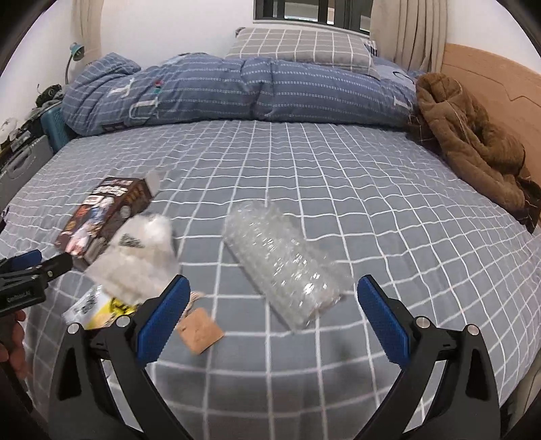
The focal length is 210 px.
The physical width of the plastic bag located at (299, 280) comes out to 0.062 m.
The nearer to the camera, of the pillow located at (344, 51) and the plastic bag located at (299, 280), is the plastic bag.
